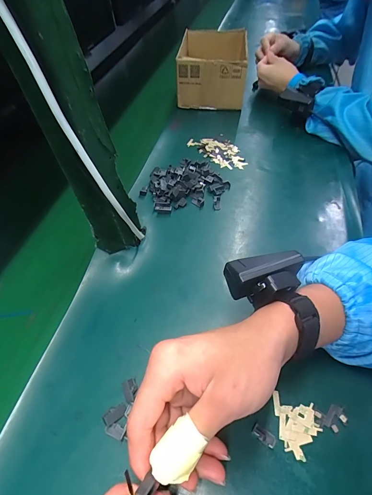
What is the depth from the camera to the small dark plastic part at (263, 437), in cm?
26.4
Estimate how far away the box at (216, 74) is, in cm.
71.0
